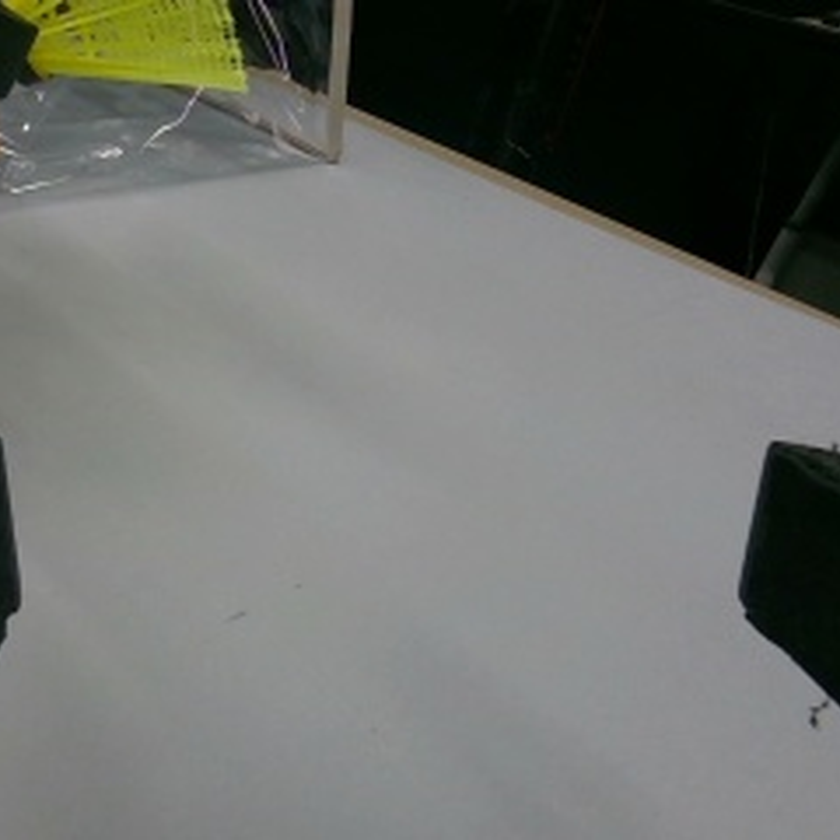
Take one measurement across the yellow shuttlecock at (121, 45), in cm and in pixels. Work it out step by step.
Actual size ~ 5.6 cm
Opposite edges: (36, 45), (236, 45)
Size in the image = 236 - 36 = 200 px
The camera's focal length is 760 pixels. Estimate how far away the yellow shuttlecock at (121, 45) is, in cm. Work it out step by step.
Distance from the camera = focal length * actual size / size in the image = 760 * 5.6 / 200 = 21.3 cm
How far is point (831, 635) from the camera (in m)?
0.079
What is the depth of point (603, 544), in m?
0.230
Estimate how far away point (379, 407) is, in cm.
27.0
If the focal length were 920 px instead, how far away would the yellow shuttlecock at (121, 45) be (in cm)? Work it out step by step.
Distance from the camera = focal length * actual size / size in the image = 920 * 5.6 / 200 = 25.8 cm
